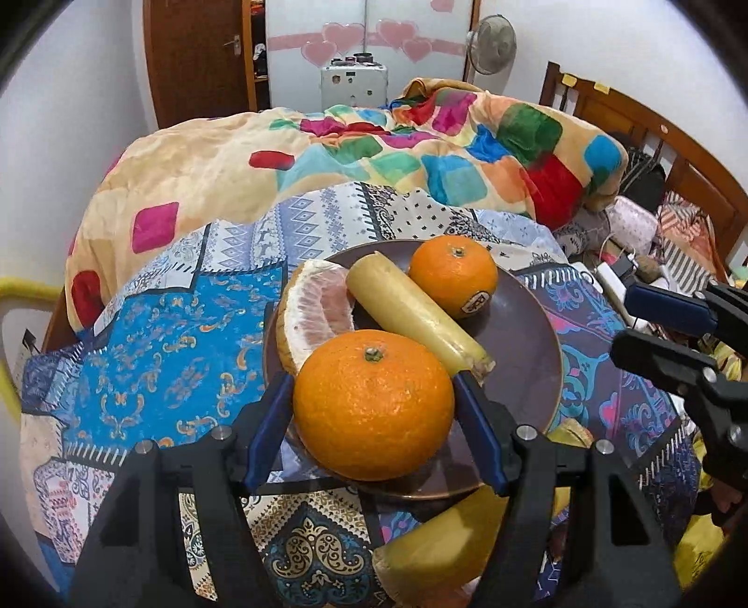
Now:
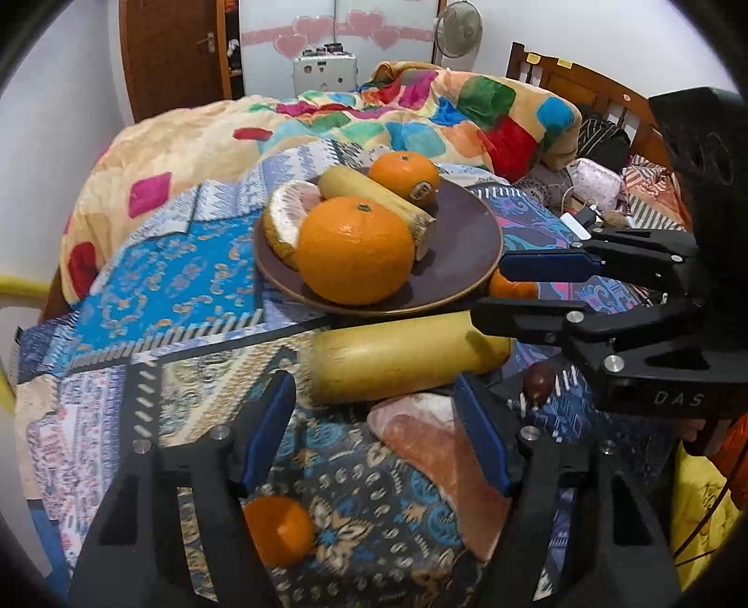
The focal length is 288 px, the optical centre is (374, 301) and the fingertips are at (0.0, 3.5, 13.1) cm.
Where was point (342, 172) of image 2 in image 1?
[375, 267]
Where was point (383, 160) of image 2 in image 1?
[430, 250]
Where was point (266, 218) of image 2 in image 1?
[279, 328]
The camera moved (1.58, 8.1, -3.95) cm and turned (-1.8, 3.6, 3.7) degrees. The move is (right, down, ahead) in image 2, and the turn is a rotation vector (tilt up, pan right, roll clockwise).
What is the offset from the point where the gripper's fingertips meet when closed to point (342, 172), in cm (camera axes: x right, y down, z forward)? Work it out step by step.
In image 1: (375, 267)
Lens distortion: too large to triangulate
Depth by eye ≈ 21.7 cm
Right of the camera ≈ -2.7 cm
Down from the camera ≈ -10.6 cm
Offset = (right, down, depth) − fingertips = (-2.7, -10.6, 21.7) − (0.0, 3.5, 13.1) = (-2.7, -14.1, 8.6) cm
Would the fingertips close on that exact spot? no
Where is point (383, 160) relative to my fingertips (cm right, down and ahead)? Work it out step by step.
In image 1: (430, 250)
Lens distortion: too large to triangulate
Depth by eye ≈ 22.6 cm
Right of the camera ≈ 0.7 cm
Down from the camera ≈ -12.2 cm
Offset = (right, down, depth) − fingertips = (0.7, -12.2, 22.6) − (0.0, 3.5, 13.1) = (0.7, -15.7, 9.5) cm
Would the fingertips close on that exact spot? no
